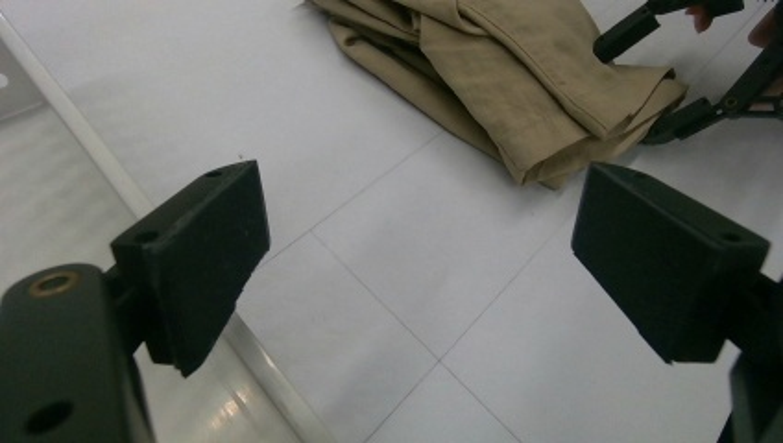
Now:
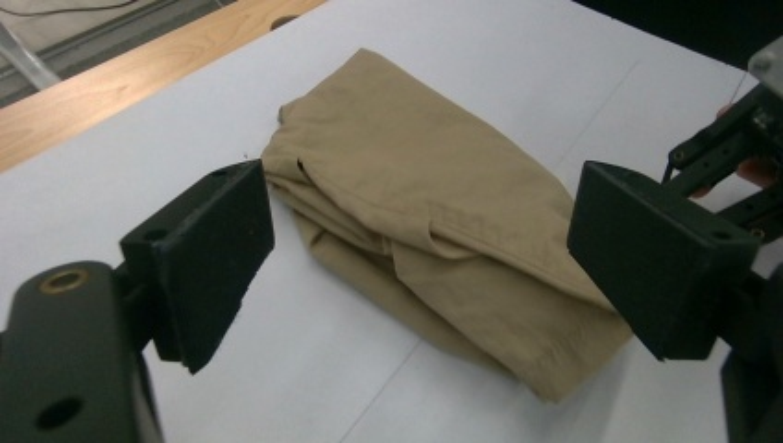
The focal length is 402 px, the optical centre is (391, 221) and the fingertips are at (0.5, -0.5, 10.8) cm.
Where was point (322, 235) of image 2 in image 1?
[356, 39]
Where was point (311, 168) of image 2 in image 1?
out of view
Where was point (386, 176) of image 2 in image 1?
out of view
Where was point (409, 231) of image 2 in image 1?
[438, 4]
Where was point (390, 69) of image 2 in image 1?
out of view
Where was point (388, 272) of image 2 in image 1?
[414, 66]
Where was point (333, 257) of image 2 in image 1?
[364, 53]
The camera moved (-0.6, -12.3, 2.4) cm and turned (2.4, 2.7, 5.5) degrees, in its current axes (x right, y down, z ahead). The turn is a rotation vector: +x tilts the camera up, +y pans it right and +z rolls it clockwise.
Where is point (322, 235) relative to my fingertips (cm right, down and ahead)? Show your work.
In image 1: (356, 39)
Lens distortion: small
With the camera's turn undone = (356, 39) rotated by (-2.4, -2.7, -5.5) degrees = (321, 63)
Disparity in y = 63 - 235 = -172 px
Pixels from centre = 63 - 221 = -158 px
Depth = (focal length * move down - pixels from centre * move ahead) / disparity = (402 * (-12.3) - (-158) * 2.4) / (-172) = (-4944.6 - (-379.2)) / (-172) = -4565.4 / (-172) = 26.5 cm
Right of the camera = (x - centre x) * depth / focal length = (322 - 391) * 26.5 / 402 = -4.5 cm
Down from the camera = (y - centre y) * depth / focal length = (235 - 221) * 26.5 / 402 = 0.9 cm
From the fingertips = (right, down, depth) - fingertips = (-4.5, 0.9, 26.5) - (0.5, -0.5, 10.8) = (-5.0, 1.4, 15.7) cm
Between the fingers? no
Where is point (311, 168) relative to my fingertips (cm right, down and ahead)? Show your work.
In image 1: out of view, so can't triangulate
Estimated depth: about 24.2 cm
Right of the camera = (x - centre x) * depth / focal length = (311 - 391) * 24.2 / 402 = -4.8 cm
Down from the camera = (y - centre y) * depth / focal length = (168 - 221) * 24.2 / 402 = -3.2 cm
From the fingertips = (right, down, depth) - fingertips = (-4.8, -3.2, 24.2) - (0.5, -0.5, 10.8) = (-5.3, -2.7, 13.4) cm
Between the fingers? no
